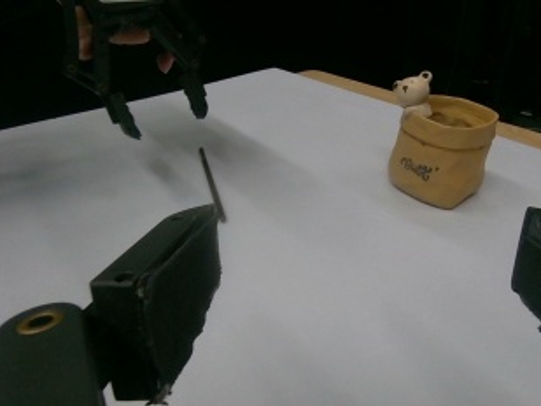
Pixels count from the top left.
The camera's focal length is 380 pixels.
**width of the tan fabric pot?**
76mm

